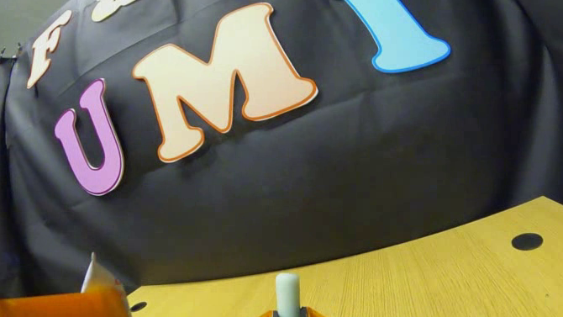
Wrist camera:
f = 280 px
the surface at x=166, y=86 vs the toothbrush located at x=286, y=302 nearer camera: The toothbrush located at x=286, y=302
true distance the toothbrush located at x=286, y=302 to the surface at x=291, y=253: 41.6 centimetres
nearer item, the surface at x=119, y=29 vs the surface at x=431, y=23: The surface at x=431, y=23
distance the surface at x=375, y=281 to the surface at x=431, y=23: 56.3 centimetres
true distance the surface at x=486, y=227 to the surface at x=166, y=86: 70.5 centimetres
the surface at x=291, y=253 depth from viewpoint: 51.4 centimetres
